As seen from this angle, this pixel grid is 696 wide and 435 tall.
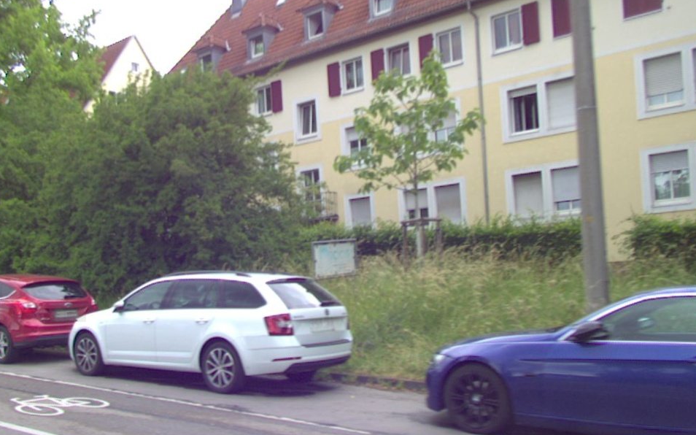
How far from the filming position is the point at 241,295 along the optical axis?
8711 millimetres

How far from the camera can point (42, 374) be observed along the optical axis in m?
9.90

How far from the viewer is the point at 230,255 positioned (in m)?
15.3

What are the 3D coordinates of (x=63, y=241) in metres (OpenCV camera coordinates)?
(-6.75, 0.55, 16.58)

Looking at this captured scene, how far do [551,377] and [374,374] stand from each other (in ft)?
11.7

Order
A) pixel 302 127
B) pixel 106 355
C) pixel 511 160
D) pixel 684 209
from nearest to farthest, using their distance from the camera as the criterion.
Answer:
pixel 106 355
pixel 684 209
pixel 511 160
pixel 302 127

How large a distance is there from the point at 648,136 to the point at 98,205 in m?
16.3

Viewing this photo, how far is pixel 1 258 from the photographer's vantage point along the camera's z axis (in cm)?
1794

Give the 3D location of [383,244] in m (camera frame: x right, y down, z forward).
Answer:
(0.99, 0.77, 21.75)

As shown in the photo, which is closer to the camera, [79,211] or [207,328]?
[207,328]

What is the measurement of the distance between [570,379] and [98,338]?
21.3 feet

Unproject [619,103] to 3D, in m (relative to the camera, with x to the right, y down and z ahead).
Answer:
(8.13, -3.33, 23.72)

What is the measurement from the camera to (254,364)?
27.7 feet

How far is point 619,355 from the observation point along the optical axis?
239 inches

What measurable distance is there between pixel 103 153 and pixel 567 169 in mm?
15571

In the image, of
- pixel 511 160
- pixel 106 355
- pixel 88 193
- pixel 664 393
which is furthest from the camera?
pixel 511 160

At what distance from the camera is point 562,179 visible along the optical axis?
24.8m

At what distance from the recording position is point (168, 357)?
9.17 meters

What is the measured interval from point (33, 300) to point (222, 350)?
453 cm

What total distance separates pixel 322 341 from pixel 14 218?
12687 millimetres

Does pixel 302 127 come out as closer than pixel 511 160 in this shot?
No

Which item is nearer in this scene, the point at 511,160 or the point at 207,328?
the point at 207,328

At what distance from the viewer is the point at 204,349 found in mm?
8862
